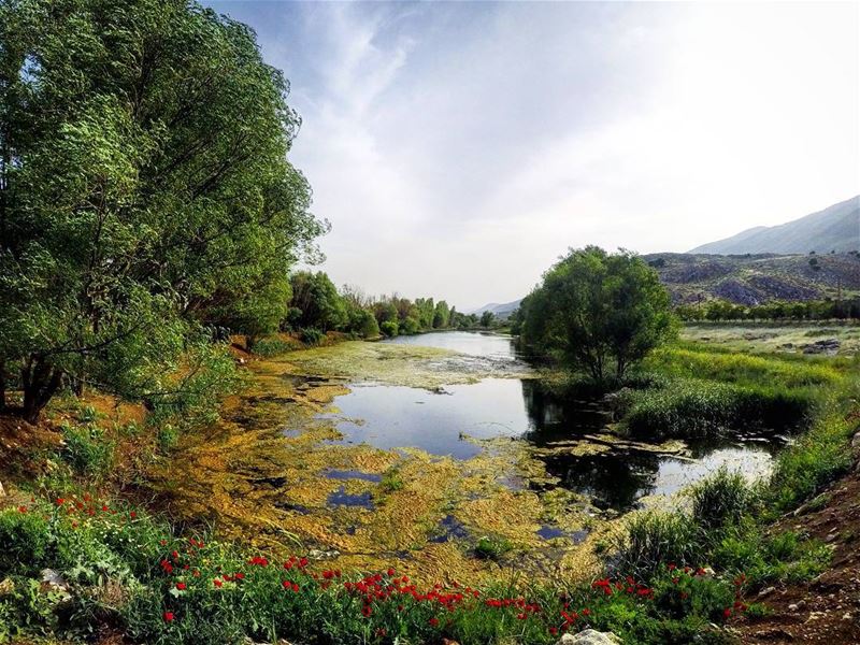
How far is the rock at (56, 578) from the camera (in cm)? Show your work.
Edge pixels: (41, 573), (68, 586)
True size ≈ 31.9 cm
Size in pixels = sqrt((68 - 41)^2 + (586 - 573)^2) = 30 px
Focal length ≈ 420 px
Distance = focal length * true size / size in pixels = 420 * 31.9 / 30 = 446.6 cm
